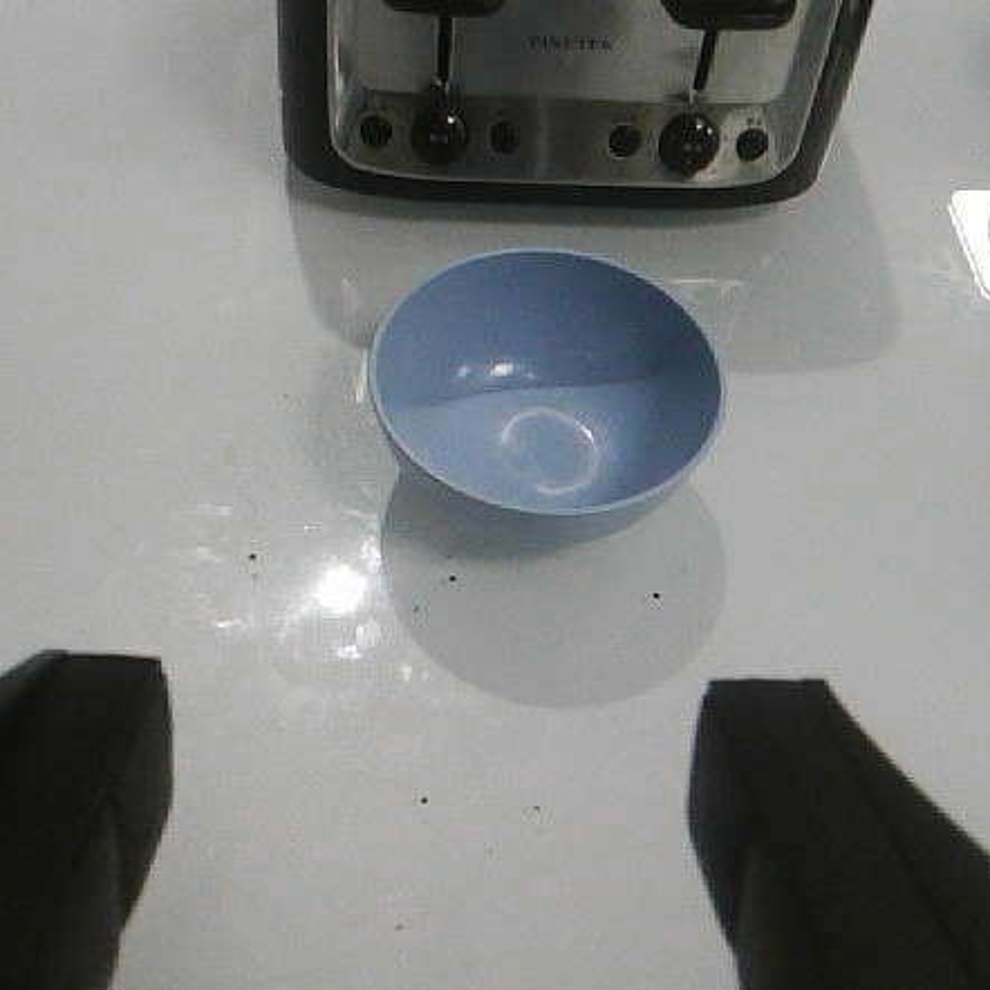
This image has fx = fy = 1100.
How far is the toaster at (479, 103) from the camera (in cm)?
50.3
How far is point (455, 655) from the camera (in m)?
0.41
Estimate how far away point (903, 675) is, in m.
0.41
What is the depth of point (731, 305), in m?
0.52
